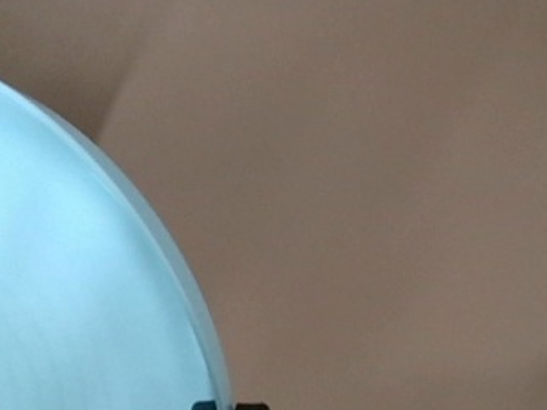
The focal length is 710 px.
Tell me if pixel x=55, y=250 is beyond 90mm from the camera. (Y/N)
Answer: Y
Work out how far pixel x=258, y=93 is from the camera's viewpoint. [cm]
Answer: Approximately 54.2cm.
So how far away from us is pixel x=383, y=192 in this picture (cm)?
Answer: Close to 58.8cm.
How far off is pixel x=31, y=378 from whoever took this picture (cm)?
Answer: 18.0cm or so.
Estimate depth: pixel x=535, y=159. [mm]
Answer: That's 599mm.
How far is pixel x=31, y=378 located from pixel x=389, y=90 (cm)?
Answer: Roughly 43.0cm.
